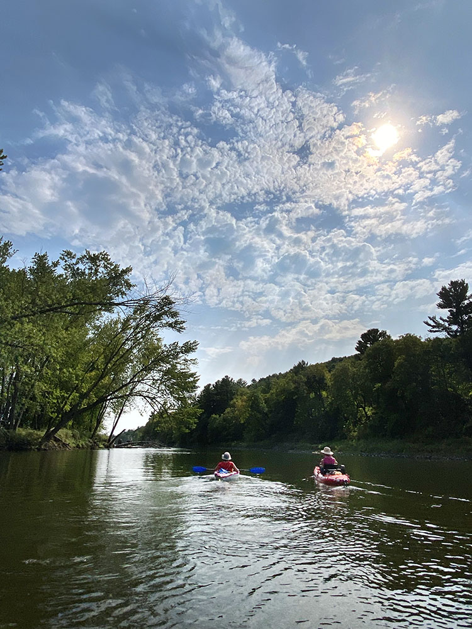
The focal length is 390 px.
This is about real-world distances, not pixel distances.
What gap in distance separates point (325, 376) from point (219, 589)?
72532mm

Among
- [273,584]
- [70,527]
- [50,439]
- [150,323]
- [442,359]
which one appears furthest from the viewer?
[442,359]

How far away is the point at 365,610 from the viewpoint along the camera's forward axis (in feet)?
17.7

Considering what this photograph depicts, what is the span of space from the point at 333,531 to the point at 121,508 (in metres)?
6.26

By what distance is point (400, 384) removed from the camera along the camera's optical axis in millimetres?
47656

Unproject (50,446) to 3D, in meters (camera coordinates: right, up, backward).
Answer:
(-17.48, -12.50, -36.97)

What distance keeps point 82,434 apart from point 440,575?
4793cm

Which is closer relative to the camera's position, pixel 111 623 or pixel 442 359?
pixel 111 623

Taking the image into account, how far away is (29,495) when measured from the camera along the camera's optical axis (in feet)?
42.9

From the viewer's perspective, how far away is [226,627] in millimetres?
4684

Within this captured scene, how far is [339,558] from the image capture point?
298 inches

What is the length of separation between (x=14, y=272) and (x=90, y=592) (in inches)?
958

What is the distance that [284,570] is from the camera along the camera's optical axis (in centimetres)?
675

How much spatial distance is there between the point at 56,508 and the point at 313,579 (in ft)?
26.6

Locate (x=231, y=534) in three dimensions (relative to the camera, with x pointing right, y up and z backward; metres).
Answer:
(-0.11, -5.14, -9.12)

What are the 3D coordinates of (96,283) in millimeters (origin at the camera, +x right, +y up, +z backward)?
(-6352, 1391, -17859)

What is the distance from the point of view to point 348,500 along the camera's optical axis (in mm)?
14211

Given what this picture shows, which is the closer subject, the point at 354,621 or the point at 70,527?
the point at 354,621

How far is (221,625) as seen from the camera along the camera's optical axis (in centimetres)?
472

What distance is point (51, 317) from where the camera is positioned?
16.6 metres

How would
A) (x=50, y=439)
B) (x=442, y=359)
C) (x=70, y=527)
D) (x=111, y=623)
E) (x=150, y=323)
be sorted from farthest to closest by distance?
1. (x=442, y=359)
2. (x=50, y=439)
3. (x=150, y=323)
4. (x=70, y=527)
5. (x=111, y=623)

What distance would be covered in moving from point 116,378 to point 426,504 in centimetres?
2443
